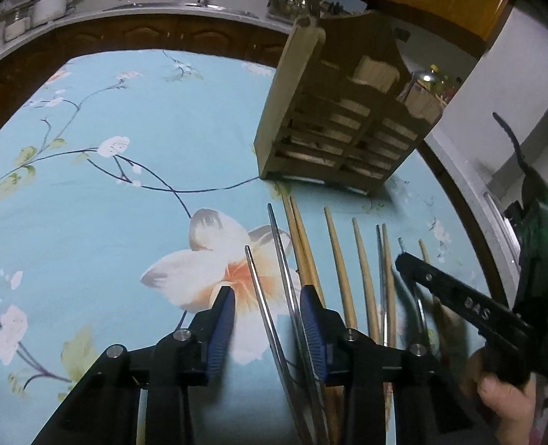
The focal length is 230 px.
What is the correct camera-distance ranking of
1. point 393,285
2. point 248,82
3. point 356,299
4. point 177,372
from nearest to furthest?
point 177,372
point 356,299
point 393,285
point 248,82

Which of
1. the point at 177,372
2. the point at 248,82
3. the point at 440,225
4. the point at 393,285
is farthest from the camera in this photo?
the point at 248,82

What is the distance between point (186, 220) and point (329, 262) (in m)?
0.11

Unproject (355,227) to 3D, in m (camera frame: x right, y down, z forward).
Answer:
(0.080, 0.004, 0.218)

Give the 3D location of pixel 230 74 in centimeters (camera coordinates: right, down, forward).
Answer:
(-7.0, -25.4, 33.4)

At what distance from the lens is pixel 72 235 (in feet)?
0.38

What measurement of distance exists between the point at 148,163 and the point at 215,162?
0.197 feet

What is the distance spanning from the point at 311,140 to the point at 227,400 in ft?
0.64

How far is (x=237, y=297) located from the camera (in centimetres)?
14.0

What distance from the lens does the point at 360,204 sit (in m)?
0.24

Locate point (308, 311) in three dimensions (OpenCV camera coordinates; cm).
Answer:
(1.7, 4.2, 10.4)

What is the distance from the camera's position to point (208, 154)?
0.20 m

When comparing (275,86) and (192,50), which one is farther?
(192,50)

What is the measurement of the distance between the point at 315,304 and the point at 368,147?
6.23 inches

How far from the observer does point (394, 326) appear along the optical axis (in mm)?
165

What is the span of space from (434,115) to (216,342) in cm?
25.0

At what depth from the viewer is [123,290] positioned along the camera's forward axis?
114 millimetres

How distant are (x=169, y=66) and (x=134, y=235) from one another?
326 mm

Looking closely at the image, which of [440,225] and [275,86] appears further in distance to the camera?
[440,225]

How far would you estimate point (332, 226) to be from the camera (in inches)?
7.99

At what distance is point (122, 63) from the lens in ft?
0.88

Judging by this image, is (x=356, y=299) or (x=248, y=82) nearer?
(x=356, y=299)

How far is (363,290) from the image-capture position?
0.18 meters
